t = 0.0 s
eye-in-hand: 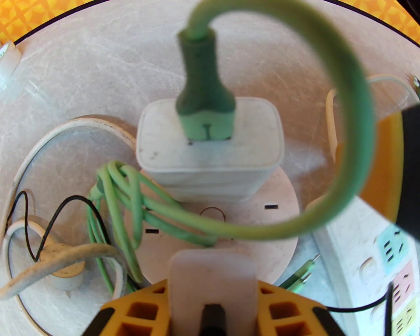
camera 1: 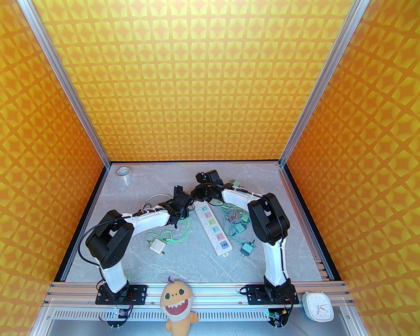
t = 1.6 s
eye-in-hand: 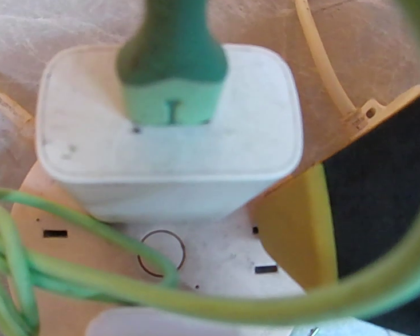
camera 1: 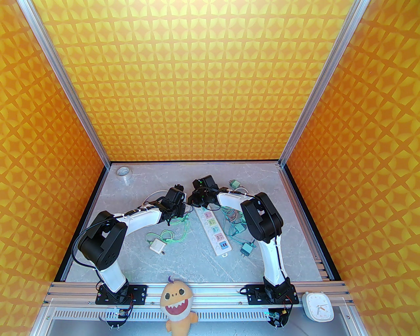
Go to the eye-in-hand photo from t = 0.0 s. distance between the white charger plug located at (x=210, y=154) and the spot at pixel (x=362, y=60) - 10 in
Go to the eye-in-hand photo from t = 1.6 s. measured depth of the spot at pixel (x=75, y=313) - 5 in
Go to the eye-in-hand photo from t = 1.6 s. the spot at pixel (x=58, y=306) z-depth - 5 in
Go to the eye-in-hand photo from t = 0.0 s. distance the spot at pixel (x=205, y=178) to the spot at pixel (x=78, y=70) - 9 in
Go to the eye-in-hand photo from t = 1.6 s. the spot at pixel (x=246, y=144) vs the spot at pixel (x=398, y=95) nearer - The spot at pixel (x=246, y=144)
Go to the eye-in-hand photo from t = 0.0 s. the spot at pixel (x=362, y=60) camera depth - 7 in
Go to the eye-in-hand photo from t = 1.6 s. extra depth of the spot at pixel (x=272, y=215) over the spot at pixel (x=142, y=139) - 2 in
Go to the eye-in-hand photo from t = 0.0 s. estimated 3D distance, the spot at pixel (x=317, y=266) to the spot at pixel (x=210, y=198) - 4 in
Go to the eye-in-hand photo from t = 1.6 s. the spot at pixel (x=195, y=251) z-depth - 5 in
